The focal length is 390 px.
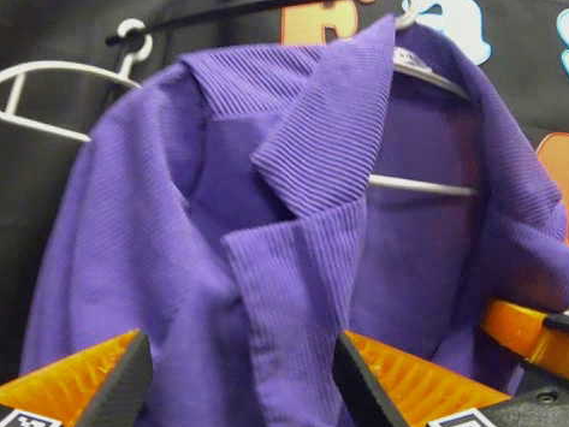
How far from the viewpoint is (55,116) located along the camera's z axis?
1.915ft

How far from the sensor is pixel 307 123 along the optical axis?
0.232 meters

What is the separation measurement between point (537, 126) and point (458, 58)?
0.568 m

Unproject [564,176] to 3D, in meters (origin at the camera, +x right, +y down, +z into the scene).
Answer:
(0.551, -0.055, 0.604)

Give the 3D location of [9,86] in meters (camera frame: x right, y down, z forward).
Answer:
(-0.436, -0.214, 0.462)

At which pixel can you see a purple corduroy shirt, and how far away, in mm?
(261, 224), 244 mm

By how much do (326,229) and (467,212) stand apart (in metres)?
0.133

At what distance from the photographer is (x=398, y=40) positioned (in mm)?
256

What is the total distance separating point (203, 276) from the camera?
0.226 meters

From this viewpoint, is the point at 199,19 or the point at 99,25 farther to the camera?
the point at 99,25

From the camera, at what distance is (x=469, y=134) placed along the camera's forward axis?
0.901 ft

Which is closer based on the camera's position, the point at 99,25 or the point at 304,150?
the point at 304,150

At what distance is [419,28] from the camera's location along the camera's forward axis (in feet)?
0.824

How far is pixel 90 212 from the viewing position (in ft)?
0.735

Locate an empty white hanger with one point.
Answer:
[42,65]

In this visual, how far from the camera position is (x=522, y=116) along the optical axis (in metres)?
0.664

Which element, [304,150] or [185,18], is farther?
[185,18]

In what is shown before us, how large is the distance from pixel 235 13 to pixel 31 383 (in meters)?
0.375

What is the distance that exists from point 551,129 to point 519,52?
20.5 centimetres
